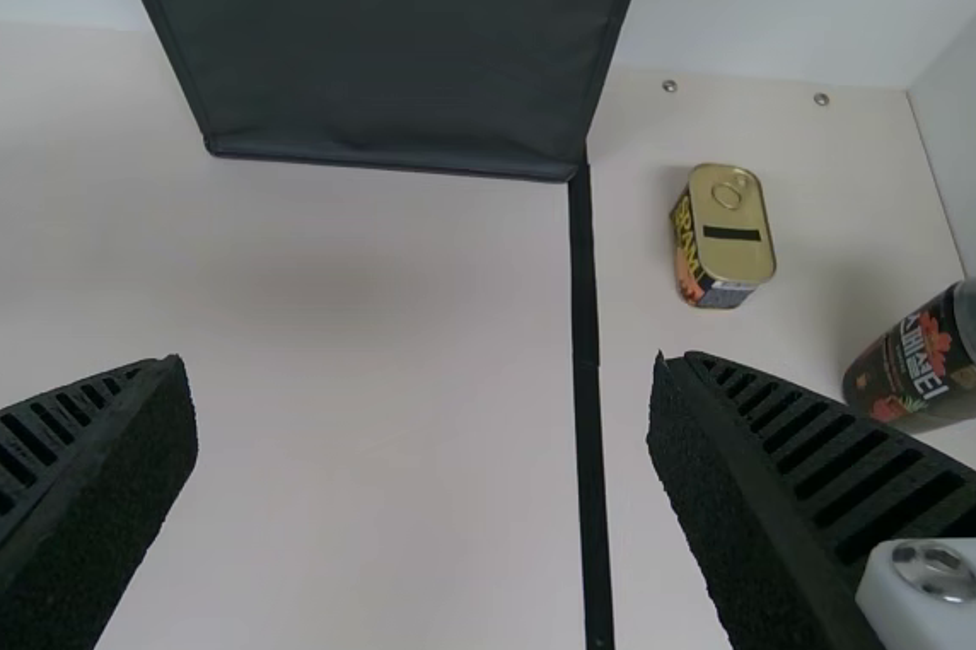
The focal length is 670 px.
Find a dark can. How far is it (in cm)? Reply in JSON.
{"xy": [929, 359], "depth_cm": 39.5}
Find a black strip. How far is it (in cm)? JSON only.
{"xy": [587, 348], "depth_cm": 48.0}
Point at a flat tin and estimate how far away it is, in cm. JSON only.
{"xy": [727, 236], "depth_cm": 47.4}
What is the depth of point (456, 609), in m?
0.400
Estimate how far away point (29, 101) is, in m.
0.540
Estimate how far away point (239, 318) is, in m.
0.472
